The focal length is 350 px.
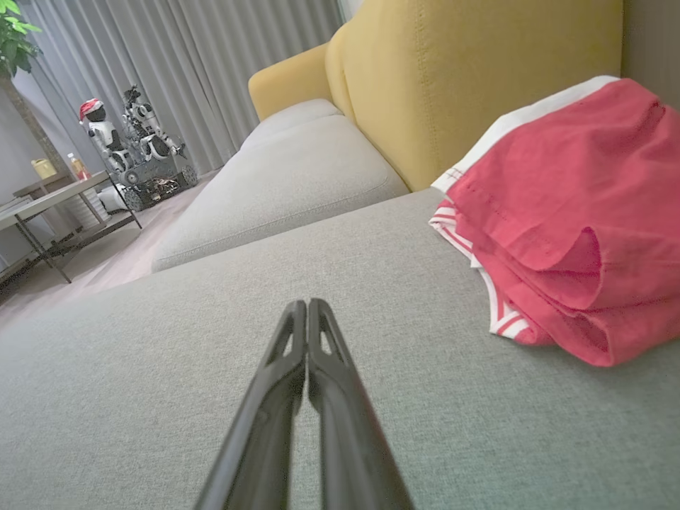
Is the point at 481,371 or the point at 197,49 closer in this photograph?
the point at 481,371

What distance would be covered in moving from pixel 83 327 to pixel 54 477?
0.231m

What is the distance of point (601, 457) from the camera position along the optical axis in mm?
152

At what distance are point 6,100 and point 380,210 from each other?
12.713 feet

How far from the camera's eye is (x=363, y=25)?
2.773 ft

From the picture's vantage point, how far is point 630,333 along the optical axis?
6.61 inches

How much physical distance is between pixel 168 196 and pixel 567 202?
11.367ft

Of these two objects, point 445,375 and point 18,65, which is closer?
point 445,375

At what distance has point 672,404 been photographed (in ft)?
0.531

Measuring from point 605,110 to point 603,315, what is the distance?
148mm

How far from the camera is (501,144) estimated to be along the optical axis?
9.54 inches

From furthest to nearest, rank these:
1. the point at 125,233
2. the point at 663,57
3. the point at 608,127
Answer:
the point at 125,233
the point at 663,57
the point at 608,127

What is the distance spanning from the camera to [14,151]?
8.648ft

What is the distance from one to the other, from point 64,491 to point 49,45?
4397 mm

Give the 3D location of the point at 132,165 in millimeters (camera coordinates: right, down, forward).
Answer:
(-2023, -879, 3276)

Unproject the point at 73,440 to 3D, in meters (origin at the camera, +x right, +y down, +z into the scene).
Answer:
(-0.202, 0.140, 0.231)

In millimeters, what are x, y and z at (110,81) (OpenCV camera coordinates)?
(-2234, -1702, 3281)

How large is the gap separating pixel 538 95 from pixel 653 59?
146mm

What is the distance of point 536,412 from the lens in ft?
0.569

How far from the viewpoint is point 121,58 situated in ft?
10.564

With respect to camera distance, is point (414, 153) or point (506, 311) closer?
point (506, 311)

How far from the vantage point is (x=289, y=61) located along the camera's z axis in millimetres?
2743

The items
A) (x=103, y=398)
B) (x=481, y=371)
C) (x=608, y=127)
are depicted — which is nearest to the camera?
(x=481, y=371)
